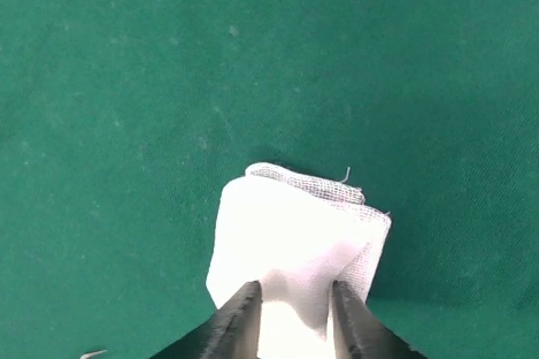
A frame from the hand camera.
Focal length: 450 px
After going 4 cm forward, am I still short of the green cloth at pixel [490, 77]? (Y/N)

N.

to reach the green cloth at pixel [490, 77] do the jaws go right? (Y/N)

Y.

